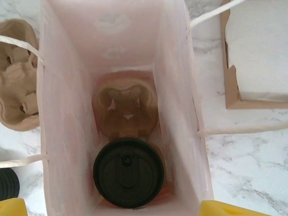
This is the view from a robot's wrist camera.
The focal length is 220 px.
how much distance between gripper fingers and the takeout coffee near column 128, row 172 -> 183 mm
